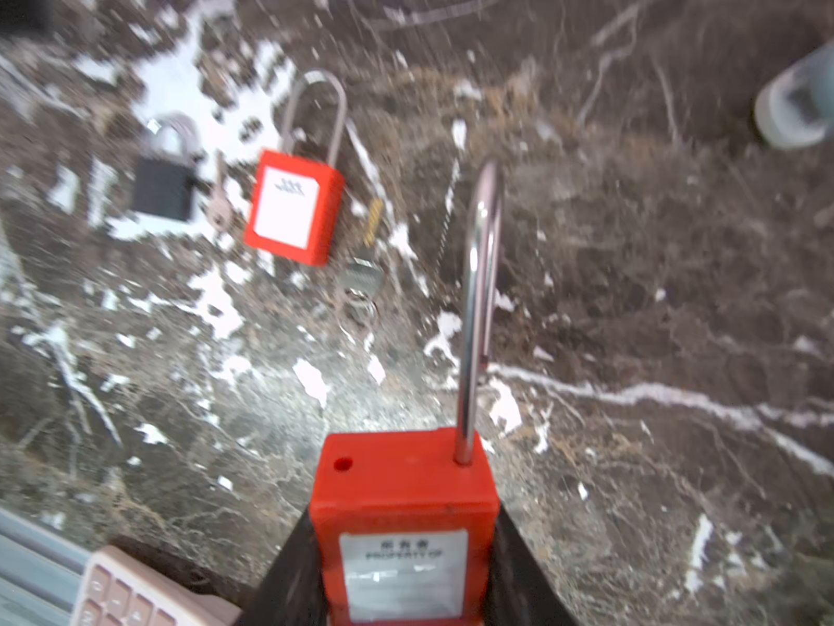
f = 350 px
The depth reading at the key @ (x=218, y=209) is 19.7 cm.
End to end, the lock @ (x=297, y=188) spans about 9.4 cm.
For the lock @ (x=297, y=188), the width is 3.9 cm.
